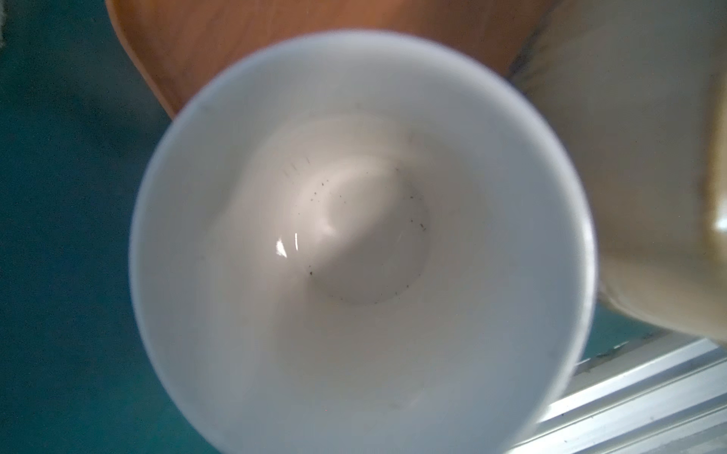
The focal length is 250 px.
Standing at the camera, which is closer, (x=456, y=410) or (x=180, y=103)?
(x=456, y=410)

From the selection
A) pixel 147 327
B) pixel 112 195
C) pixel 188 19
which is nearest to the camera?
pixel 147 327

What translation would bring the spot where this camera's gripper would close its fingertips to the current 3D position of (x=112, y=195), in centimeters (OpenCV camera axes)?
(-12.9, -7.8, 4.0)

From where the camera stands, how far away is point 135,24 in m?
0.109

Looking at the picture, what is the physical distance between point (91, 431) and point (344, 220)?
0.223 m

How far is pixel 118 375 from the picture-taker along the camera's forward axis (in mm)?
159

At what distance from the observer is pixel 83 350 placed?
0.156 m

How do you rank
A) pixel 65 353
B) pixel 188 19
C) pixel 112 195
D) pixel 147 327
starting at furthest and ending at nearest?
pixel 65 353, pixel 112 195, pixel 188 19, pixel 147 327

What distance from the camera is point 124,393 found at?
0.532 ft

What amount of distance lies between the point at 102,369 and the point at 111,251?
75 millimetres

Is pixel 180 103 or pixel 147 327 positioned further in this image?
pixel 180 103

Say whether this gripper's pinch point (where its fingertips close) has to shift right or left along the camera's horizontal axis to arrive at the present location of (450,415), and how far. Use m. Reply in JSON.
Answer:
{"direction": "right", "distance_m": 0.023}

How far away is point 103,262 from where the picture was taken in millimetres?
142

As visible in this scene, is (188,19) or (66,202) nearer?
(188,19)

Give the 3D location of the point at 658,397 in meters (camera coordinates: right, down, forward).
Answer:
(0.171, 0.078, 0.143)

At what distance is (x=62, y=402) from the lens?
0.166 meters

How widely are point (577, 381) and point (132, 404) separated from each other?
0.274 m

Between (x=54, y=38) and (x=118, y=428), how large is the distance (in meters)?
0.211

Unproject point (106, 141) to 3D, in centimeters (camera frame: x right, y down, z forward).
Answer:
(-12.7, -5.1, 12.8)

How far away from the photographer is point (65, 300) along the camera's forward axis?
0.149m

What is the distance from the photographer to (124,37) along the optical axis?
107 millimetres

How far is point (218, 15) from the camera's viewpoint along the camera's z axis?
0.365 feet

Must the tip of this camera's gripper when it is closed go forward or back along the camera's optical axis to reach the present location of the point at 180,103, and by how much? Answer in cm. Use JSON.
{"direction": "forward", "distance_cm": 2.3}

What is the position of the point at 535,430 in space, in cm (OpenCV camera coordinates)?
(10.7, 10.3, 15.4)

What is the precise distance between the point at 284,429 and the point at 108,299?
0.154m

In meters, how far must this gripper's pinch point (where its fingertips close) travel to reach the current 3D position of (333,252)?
0.057

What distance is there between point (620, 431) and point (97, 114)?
0.329m
